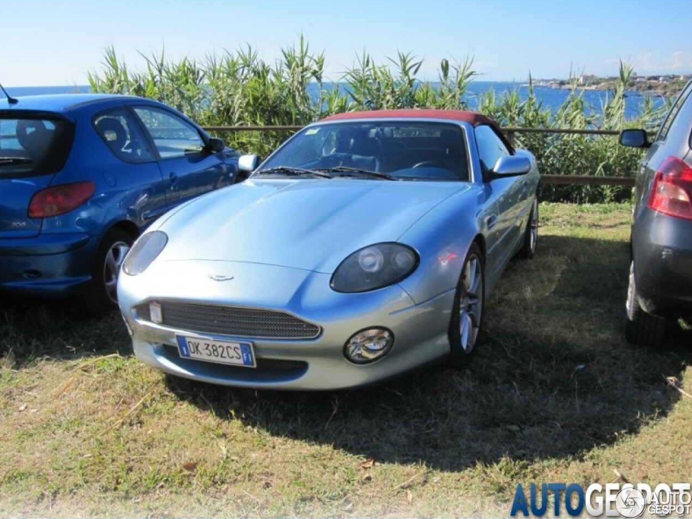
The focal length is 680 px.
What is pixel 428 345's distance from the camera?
314 centimetres

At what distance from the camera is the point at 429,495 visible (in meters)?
2.60

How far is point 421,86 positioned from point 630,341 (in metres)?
7.10

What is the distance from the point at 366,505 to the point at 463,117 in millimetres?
2963

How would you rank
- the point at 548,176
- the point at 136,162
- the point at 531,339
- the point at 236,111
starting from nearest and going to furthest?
the point at 531,339 → the point at 136,162 → the point at 548,176 → the point at 236,111

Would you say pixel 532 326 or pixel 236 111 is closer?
pixel 532 326

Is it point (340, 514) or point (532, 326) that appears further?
point (532, 326)

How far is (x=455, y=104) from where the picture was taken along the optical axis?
10.1 m

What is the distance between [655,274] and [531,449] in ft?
3.63

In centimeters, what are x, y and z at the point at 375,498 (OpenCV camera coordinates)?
(11, 91, 259)

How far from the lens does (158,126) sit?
5.27 m

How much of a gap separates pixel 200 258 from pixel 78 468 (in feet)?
3.42

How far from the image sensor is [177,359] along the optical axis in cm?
325

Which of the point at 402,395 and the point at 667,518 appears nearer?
the point at 667,518

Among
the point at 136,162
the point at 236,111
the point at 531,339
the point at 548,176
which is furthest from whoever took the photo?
the point at 236,111

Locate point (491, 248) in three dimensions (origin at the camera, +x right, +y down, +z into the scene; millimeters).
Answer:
(859, -65, 4013)

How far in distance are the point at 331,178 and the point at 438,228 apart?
41.7 inches

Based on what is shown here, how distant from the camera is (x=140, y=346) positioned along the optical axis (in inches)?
132

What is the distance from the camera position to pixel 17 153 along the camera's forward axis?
4246mm

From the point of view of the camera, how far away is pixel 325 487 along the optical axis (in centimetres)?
266

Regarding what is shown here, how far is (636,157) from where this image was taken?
9532 millimetres

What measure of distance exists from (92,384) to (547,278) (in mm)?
3332

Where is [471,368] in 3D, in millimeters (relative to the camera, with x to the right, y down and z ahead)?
(661, 575, 3575)
